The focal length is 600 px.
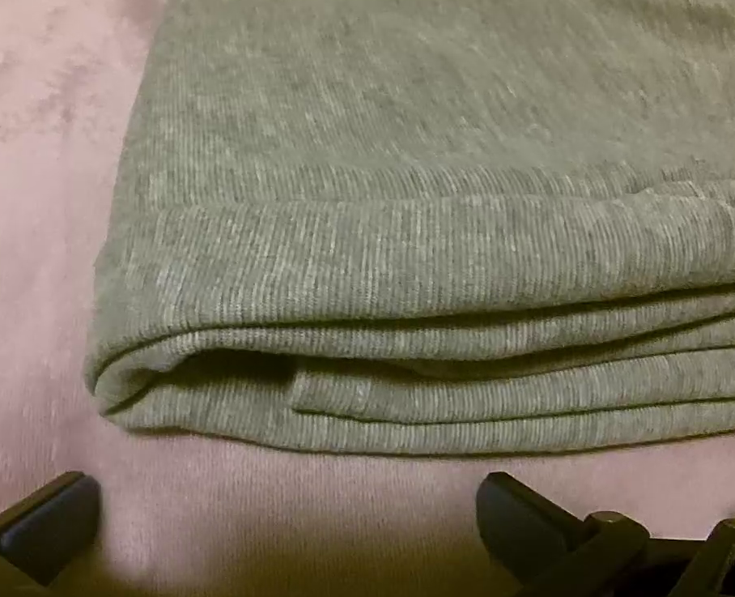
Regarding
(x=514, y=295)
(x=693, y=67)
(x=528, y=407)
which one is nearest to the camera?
(x=514, y=295)

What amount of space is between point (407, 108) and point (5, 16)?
10.22 inches

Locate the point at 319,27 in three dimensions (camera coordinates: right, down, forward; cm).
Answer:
(-1.3, -8.8, 18.2)

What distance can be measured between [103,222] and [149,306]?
8.0 centimetres

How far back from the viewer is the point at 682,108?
184mm

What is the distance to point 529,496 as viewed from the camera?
0.12m

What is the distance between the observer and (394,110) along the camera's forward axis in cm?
16.8

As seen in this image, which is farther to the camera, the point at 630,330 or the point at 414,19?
the point at 414,19

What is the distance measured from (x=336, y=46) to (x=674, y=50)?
13.2 centimetres

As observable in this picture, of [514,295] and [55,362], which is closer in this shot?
[514,295]

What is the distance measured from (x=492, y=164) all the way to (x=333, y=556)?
10.3 centimetres

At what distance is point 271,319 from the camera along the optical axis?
0.12 m

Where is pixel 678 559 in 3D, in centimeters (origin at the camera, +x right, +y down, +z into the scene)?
(5.2, 4.0, 8.2)

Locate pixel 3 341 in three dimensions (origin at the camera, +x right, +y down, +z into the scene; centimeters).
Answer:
(-10.5, 1.1, 15.3)

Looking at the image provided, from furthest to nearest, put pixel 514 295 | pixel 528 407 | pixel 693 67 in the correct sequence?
pixel 693 67 > pixel 528 407 > pixel 514 295

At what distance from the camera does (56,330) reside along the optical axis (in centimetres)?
15.8

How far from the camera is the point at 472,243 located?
0.12 metres

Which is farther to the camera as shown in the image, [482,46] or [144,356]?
[482,46]

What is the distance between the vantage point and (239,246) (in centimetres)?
12.3

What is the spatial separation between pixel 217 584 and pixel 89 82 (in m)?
0.21

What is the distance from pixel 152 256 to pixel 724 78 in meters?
0.20

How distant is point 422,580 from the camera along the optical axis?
0.14 m

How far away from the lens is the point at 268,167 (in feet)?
0.46
